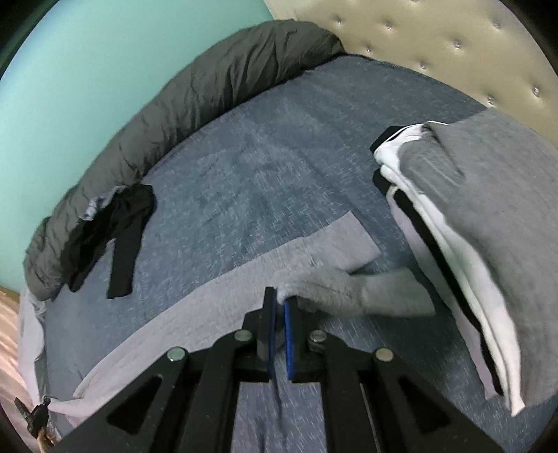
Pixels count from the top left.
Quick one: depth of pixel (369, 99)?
Approximately 37.5 cm.

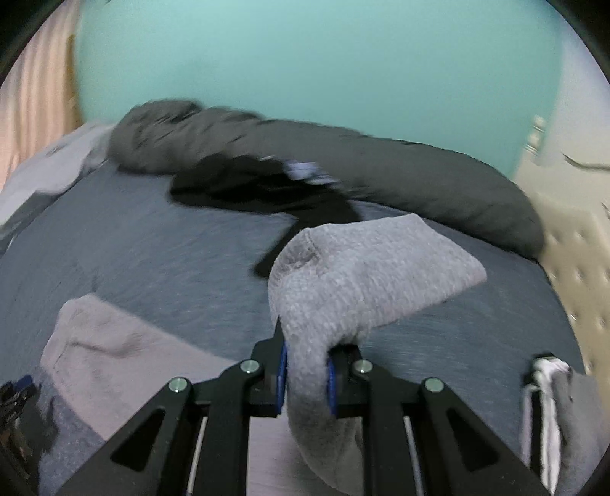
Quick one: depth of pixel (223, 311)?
Approximately 35.5 cm.

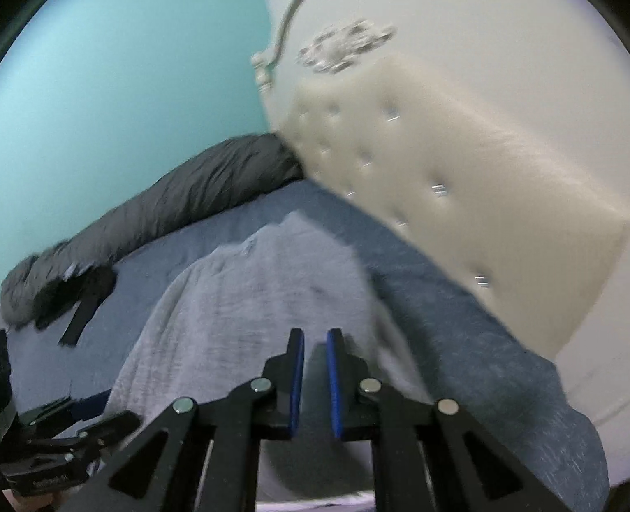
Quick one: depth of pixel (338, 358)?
Approximately 9.2 cm.

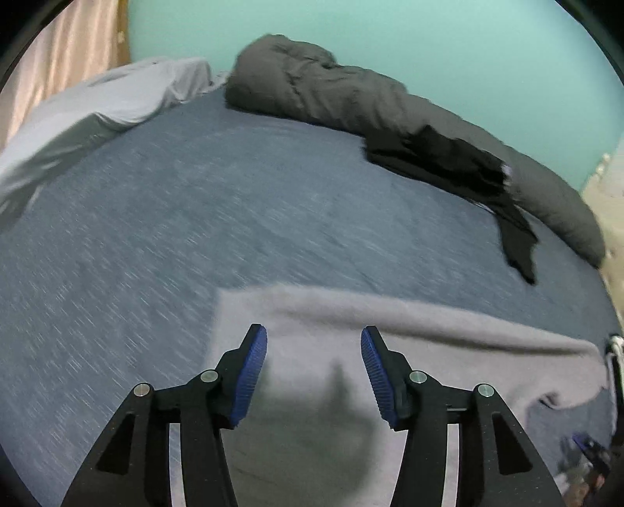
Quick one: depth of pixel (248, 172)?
Approximately 36.7 cm.

